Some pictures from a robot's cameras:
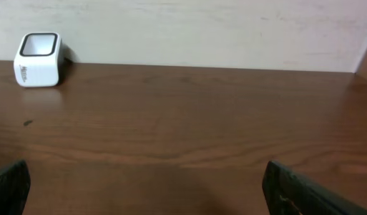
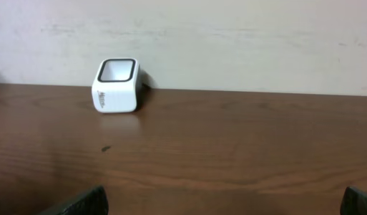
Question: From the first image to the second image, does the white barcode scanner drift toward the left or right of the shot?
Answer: Right.

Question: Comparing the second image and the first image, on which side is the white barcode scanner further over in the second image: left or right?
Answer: Right.

